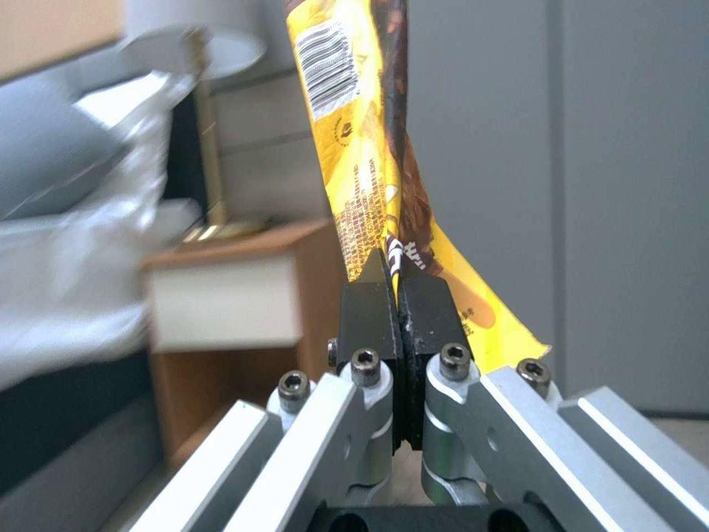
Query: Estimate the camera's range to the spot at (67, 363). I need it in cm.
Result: around 64.9cm
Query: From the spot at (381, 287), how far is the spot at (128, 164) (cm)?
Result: around 89.3cm
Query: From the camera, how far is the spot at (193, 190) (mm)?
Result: around 985mm
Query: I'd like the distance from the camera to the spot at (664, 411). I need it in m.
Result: around 0.759m
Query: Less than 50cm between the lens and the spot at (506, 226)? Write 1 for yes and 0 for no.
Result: 0
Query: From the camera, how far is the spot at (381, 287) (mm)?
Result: around 126mm
